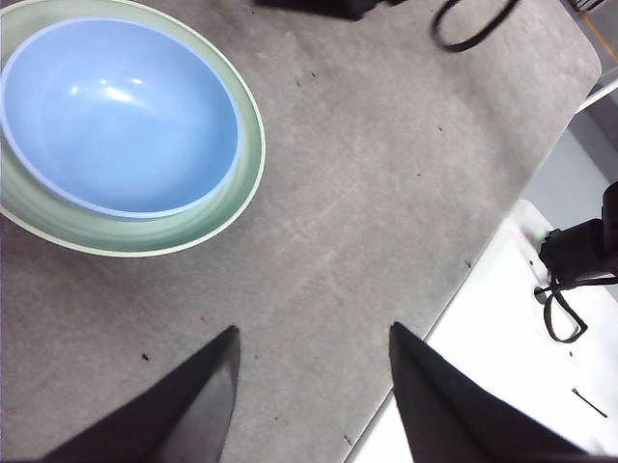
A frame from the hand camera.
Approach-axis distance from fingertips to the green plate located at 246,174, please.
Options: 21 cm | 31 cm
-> 21 cm
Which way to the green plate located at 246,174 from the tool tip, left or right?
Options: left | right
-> left
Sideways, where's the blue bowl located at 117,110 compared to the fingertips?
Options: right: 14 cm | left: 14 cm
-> left: 14 cm
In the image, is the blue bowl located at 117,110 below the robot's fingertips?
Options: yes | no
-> no
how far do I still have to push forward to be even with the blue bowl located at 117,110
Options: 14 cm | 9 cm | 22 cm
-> 22 cm
